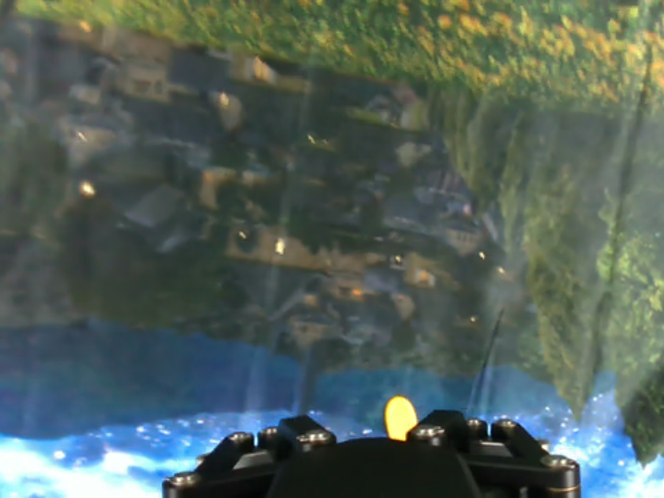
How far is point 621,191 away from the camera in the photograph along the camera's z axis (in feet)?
1.208

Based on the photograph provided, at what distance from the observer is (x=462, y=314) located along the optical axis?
0.363 meters

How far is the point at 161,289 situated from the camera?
0.351 metres

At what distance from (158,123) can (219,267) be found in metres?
0.085

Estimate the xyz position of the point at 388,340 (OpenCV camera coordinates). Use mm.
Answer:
(32, 53, 360)

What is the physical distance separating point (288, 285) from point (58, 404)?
5.42 inches

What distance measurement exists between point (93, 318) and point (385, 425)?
0.566 ft

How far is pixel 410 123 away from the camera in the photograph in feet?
1.179

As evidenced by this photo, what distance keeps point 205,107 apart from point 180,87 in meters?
0.017

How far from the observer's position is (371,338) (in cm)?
36.0

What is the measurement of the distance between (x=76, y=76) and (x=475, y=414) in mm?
291

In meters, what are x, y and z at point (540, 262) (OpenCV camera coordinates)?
(0.124, 0.008, 0.365)

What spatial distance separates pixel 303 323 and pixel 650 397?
0.217 m

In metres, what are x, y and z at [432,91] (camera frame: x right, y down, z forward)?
(0.058, -0.091, 0.360)

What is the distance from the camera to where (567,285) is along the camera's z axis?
36.6 cm

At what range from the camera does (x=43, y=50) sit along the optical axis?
346 millimetres

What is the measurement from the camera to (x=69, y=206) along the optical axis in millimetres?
348

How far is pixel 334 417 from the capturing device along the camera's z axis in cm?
35.9
